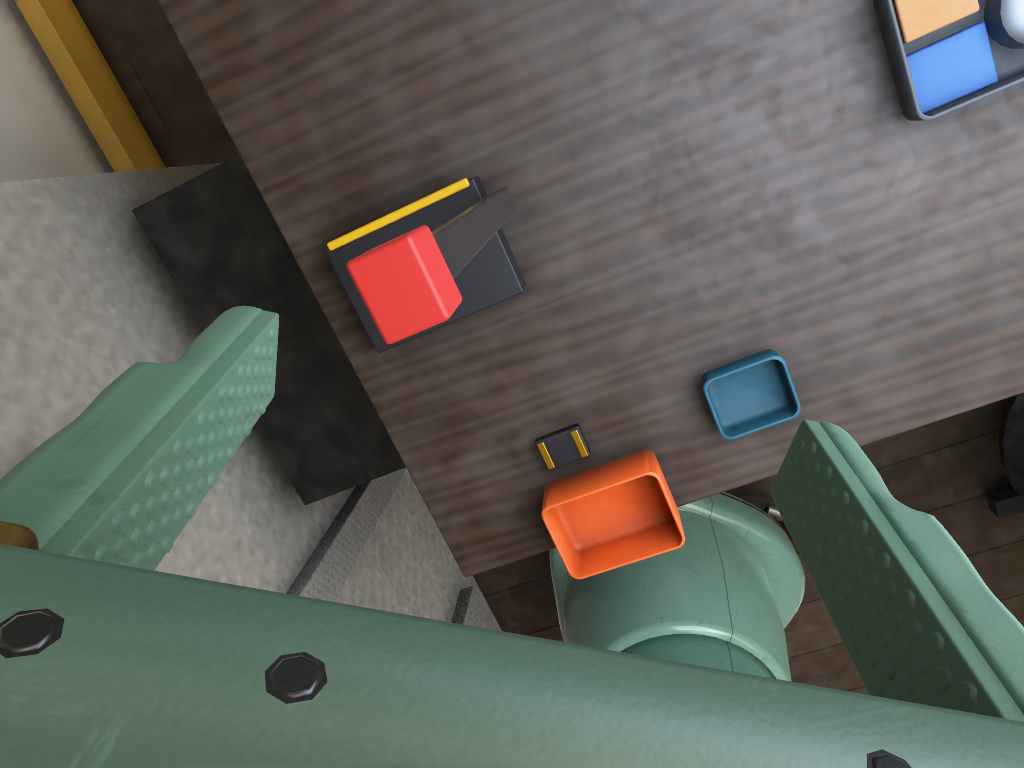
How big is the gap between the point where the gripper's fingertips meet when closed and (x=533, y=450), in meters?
0.516

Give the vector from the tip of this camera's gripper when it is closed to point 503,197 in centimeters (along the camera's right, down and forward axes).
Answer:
(-1.2, -14.0, 36.2)

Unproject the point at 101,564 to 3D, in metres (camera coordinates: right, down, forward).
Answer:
(-0.036, 0.016, 0.062)

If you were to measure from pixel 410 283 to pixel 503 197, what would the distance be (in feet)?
0.957

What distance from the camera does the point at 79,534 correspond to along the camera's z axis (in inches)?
3.22

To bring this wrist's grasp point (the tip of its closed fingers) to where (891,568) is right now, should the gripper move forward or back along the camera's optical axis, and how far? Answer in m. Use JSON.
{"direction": "back", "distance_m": 0.039}

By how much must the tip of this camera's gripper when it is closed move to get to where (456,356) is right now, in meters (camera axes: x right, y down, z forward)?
(-0.056, -0.030, 0.489)

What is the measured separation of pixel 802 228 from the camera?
57.6 centimetres

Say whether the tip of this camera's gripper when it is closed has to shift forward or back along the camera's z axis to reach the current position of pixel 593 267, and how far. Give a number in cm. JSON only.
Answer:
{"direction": "forward", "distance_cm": 45.1}

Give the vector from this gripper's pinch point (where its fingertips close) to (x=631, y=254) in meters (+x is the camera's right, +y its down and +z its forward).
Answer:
(0.095, -0.113, 0.444)

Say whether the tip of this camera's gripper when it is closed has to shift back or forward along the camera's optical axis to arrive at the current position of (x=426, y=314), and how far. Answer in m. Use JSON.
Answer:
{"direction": "forward", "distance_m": 0.093}

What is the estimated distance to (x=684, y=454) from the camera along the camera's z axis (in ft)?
2.138

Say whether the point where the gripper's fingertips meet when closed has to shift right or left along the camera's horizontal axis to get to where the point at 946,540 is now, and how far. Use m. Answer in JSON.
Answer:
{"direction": "right", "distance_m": 0.067}

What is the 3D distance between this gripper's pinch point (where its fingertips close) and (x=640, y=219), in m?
0.467

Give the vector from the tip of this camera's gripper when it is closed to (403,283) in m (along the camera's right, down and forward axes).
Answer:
(-0.043, -0.039, 0.090)

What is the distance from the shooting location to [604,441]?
25.79 inches

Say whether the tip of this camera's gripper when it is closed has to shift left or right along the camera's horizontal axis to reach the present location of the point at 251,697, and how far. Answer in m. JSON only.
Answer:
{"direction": "left", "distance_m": 0.025}

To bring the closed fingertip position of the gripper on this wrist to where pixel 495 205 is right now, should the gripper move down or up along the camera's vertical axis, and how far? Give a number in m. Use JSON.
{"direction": "up", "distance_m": 0.122}
